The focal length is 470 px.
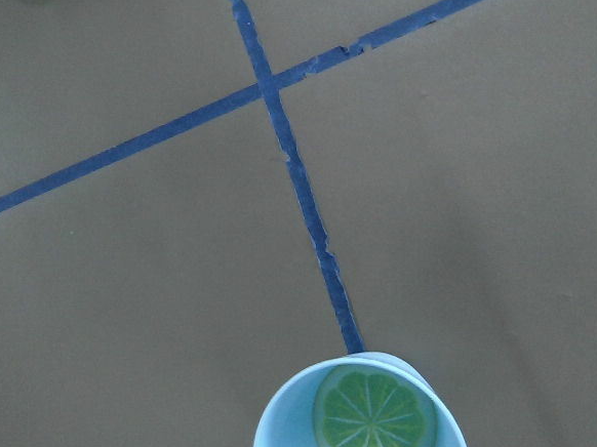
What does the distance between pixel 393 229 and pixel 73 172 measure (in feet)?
0.675

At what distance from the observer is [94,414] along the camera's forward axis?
0.940ft

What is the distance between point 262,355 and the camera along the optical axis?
10.37 inches

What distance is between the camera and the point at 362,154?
26.1 centimetres

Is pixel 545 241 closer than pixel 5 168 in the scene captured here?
Yes

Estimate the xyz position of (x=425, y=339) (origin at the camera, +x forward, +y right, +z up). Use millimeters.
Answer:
(243, 65, -60)

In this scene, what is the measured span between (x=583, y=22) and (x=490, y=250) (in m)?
0.127

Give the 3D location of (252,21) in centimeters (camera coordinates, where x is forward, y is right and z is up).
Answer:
(28.6, -2.7, 12.2)

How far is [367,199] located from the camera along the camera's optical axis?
10.15 inches

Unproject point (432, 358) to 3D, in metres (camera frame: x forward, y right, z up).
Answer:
(0.241, 0.068, -0.069)

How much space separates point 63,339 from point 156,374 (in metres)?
0.068

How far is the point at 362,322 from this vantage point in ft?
0.825

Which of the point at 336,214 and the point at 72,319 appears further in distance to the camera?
the point at 72,319

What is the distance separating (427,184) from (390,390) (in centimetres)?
10.7

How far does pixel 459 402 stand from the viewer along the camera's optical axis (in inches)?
9.27

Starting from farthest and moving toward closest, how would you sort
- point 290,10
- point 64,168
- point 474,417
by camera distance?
point 64,168, point 290,10, point 474,417

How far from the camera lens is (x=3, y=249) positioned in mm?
315

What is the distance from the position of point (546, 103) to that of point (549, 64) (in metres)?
0.021

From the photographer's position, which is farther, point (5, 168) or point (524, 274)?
point (5, 168)

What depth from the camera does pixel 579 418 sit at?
0.222m

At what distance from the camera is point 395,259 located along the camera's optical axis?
0.822 feet

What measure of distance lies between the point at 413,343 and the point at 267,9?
21.0cm

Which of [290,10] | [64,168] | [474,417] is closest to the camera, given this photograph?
[474,417]
